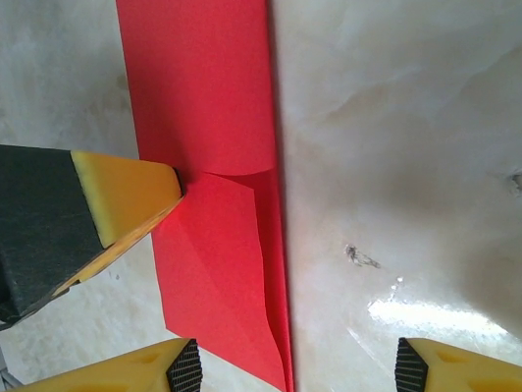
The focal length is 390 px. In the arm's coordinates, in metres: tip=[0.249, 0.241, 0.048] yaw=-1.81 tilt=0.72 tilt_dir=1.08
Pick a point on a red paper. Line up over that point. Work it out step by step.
Red paper: at (199, 80)
Spot straight below the gripper: (378, 295)
Gap right in the picture: about -0.080 m
Gap up in the picture: about 0.067 m
Picture right, in the arm's axes = (cos(yaw), sin(yaw)) = (cos(-1.81), sin(-1.81)) = (-0.237, -0.972)
Picture up, in the arm's axes = (-sin(yaw), cos(yaw)) = (0.972, -0.237)
Move = gap right * picture right + gap up * picture up = -0.080 * (-0.237, -0.972) + 0.067 * (0.972, -0.237) = (0.084, 0.062) m
Target = tip + move = (0.249, 0.241) + (0.084, 0.062) = (0.333, 0.303) m
Distance to move = sqrt(0.084^2 + 0.062^2) = 0.104 m
Lined up to begin with (within 0.02 m)? 0.104 >= 0.02, so no
